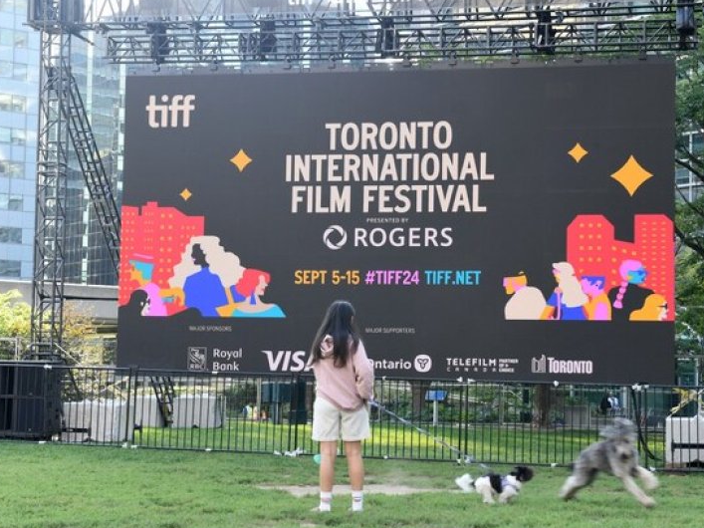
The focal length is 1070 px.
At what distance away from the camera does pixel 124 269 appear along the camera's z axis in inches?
699

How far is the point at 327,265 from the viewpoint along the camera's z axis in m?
17.2

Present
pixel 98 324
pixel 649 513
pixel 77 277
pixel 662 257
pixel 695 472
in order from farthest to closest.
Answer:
pixel 77 277, pixel 98 324, pixel 662 257, pixel 695 472, pixel 649 513

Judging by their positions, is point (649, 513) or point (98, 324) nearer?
point (649, 513)

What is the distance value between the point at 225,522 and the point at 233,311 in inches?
383

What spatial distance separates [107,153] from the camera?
75.2 meters

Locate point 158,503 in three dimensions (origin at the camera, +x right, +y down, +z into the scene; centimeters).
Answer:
(-158, 195, 871)

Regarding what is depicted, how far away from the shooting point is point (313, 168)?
57.1ft

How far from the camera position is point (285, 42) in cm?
1907

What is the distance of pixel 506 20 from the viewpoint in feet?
56.6

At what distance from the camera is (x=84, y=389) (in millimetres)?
19363

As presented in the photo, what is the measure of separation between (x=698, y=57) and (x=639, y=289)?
341 inches

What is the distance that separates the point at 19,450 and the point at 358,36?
8.85 metres

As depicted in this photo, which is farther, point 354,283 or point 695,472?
point 354,283

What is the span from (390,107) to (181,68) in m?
3.83

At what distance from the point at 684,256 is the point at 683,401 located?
14714mm

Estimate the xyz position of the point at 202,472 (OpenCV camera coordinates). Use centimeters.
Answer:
(-158, 221, 1129)

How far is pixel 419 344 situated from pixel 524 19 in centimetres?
548

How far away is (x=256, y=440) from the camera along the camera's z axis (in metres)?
16.1

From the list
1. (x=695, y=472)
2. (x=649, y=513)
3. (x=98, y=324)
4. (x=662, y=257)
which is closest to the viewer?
(x=649, y=513)

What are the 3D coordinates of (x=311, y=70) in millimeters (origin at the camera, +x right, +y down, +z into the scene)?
(-671, -3183, 17583)

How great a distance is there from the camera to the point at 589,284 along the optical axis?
16.4 m

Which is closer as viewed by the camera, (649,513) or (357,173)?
(649,513)
